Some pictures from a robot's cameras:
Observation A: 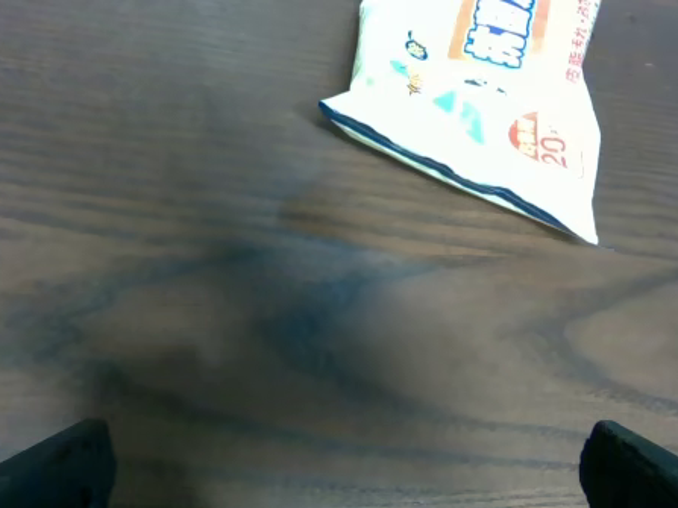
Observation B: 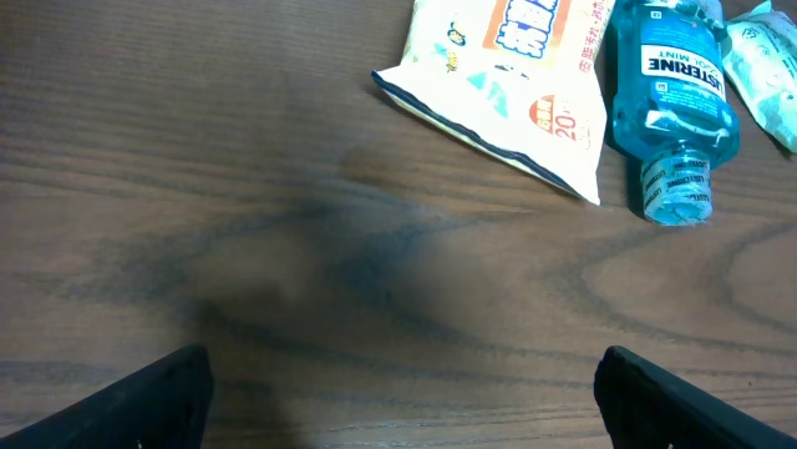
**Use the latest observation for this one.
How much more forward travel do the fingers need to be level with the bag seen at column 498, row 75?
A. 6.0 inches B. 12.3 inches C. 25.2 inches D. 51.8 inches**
A

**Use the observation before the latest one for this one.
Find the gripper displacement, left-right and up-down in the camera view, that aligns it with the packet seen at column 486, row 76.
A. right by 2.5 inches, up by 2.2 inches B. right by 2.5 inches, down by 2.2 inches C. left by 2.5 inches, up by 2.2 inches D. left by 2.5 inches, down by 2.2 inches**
A

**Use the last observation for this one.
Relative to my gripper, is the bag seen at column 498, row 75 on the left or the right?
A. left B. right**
B

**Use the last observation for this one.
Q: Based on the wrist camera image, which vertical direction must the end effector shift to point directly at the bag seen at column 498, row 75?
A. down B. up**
B

